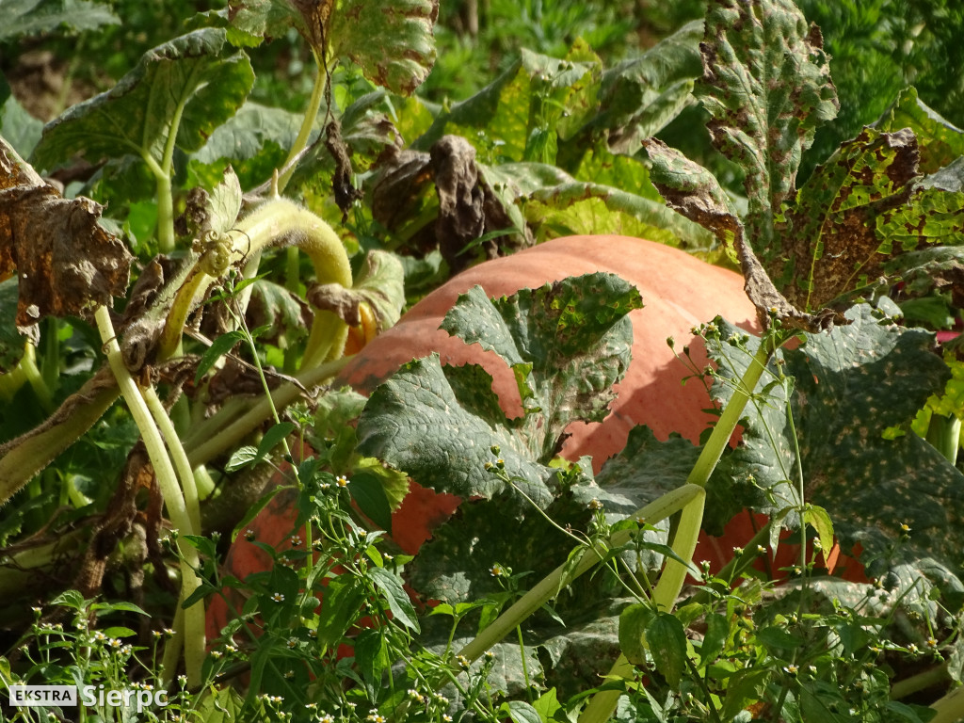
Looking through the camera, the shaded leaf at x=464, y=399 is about 122.9 centimeters away.
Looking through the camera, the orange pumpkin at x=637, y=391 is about 134.2 centimeters away.
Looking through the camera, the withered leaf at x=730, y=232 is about 123.2 centimeters away.
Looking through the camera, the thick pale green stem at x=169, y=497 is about 127.6 centimeters away.
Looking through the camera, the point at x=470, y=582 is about 118.3 centimeters away.
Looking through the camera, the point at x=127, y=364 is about 127.6 centimeters away.
